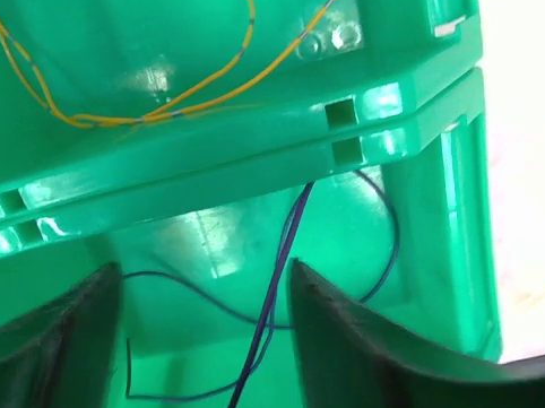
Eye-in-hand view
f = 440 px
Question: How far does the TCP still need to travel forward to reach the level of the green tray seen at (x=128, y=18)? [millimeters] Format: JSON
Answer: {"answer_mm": 89}

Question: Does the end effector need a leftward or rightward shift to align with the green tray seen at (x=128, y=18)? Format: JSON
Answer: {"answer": "left"}

